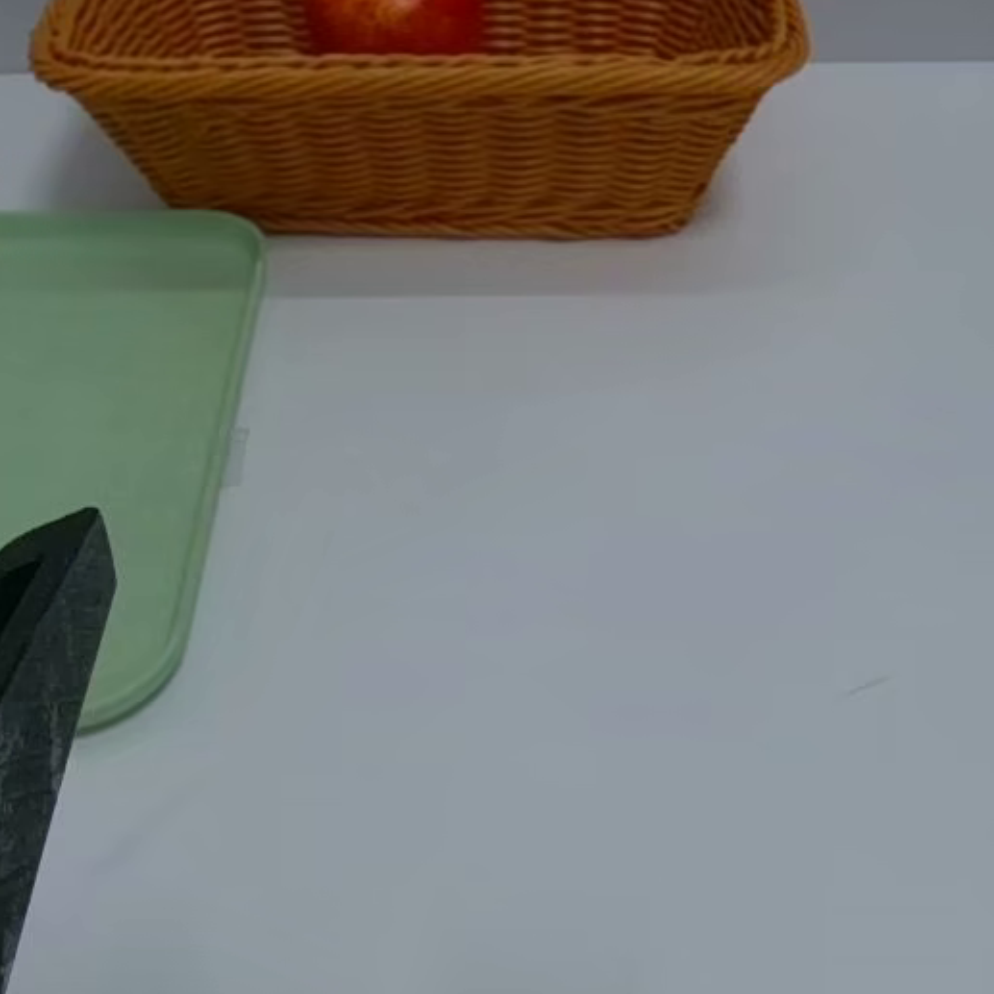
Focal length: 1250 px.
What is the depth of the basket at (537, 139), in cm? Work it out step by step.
Physical size ≈ 27.4 cm
Opposite edges: (35, 70), (796, 70)
Size in the image = 796 - 35 = 761 px
Depth = focal length * physical size / size in the image = 1250 * 27.4 / 761 = 45.0 cm
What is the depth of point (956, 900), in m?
0.314
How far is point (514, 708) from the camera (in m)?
0.357
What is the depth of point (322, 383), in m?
0.457
